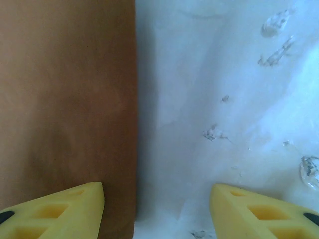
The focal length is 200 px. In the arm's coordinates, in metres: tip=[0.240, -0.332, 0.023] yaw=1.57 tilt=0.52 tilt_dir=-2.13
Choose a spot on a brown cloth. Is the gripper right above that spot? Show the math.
Brown cloth: pixel (65, 99)
Spot straight below the gripper: (166, 182)
Gap right in the picture ~ -0.046 m
Gap up in the picture ~ 0.044 m
Picture right, in the arm's axes = (cos(yaw), sin(yaw)) = (cos(1.57), sin(1.57)) = (0.001, 1.000)
Picture up, in the arm's axes = (-sin(yaw), cos(yaw)) = (-1.000, 0.001)
Move = gap right * picture right + gap up * picture up = -0.046 * (0.001, 1.000) + 0.044 * (-1.000, 0.001) = (-0.044, -0.046) m
Goal = tip + move = (0.240, -0.332) + (-0.044, -0.046) = (0.196, -0.378) m
Distance to move = sqrt((-0.044)**2 + (-0.046)**2) = 0.064 m
Lined up (within 0.02 m)? 0.064 >= 0.02, so no
